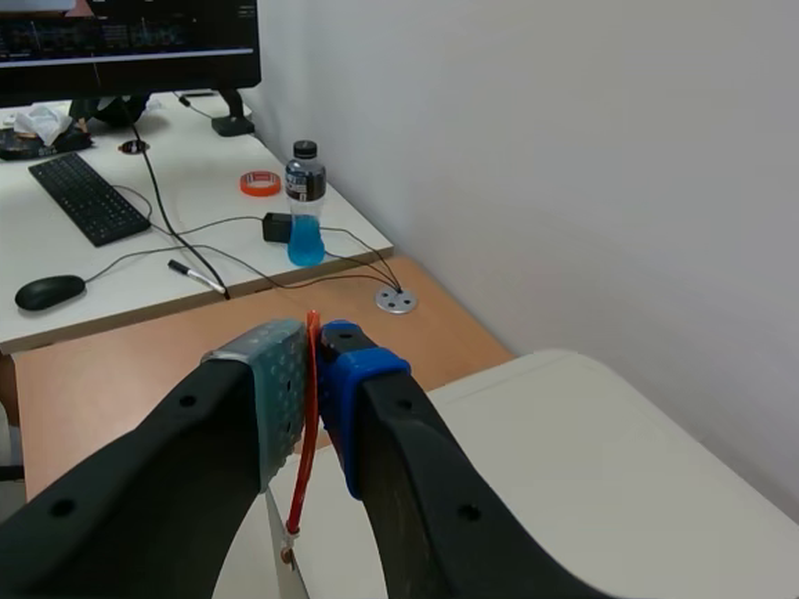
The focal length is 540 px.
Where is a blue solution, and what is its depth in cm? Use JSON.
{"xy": [306, 242], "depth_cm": 98.8}
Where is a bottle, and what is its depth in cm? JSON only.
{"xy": [306, 173], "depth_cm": 88.6}
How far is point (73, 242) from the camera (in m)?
1.01
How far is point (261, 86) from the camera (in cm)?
145.7
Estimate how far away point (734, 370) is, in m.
0.55
